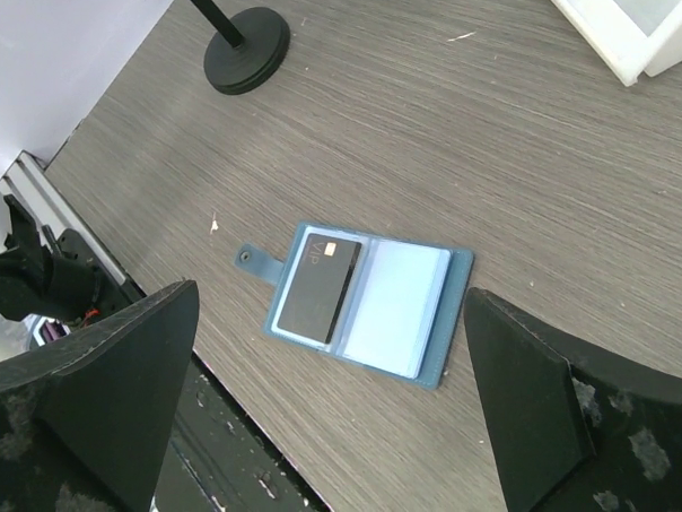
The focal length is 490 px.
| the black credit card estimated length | 3.3 inches. |
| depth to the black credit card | 15.7 inches. |
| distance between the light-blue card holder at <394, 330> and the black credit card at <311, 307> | 3.0 inches. |
